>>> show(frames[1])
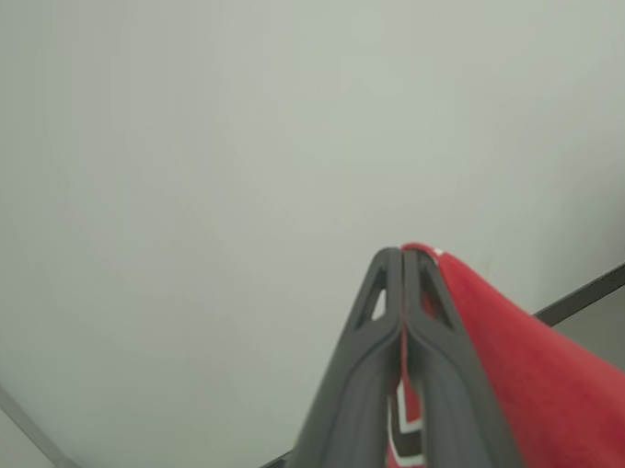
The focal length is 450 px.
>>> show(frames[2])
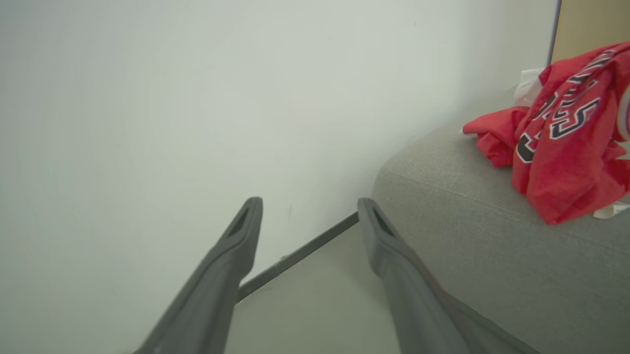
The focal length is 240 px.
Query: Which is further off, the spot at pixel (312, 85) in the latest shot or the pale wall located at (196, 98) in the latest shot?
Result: the spot at pixel (312, 85) in the latest shot
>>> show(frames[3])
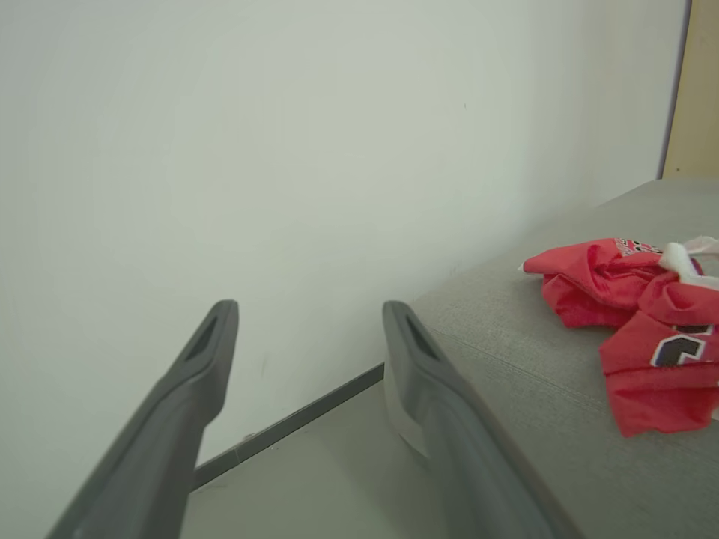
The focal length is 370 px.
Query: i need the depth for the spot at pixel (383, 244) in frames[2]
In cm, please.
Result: It's roughly 7.8 cm from the lens.
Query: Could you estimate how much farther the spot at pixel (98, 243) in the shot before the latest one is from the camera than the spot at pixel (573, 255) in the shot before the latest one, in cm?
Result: Estimated 20.2 cm.
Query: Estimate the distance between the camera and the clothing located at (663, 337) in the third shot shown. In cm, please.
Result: The clothing located at (663, 337) in the third shot shown sits about 35.1 cm away.
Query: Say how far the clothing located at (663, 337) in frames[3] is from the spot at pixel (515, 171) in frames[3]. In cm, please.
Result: It comes to 80.6 cm.
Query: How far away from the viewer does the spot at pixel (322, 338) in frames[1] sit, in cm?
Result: That's 79.1 cm.
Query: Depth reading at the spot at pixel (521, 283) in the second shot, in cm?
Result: It's about 35.8 cm away.
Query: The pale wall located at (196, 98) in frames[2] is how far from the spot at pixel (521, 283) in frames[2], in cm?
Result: That's roughly 70.1 cm.
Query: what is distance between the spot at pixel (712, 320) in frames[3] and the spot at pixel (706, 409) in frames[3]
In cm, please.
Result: Looks like 7.8 cm.
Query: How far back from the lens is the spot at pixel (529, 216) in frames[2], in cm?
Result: The spot at pixel (529, 216) in frames[2] sits about 34.6 cm away.
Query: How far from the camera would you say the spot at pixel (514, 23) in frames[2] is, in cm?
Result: Estimated at 107.1 cm.
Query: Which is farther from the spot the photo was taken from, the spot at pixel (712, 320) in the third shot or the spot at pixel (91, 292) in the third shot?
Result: Farther: the spot at pixel (91, 292) in the third shot
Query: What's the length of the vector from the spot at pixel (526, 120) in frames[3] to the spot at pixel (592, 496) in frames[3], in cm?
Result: Around 93.3 cm.
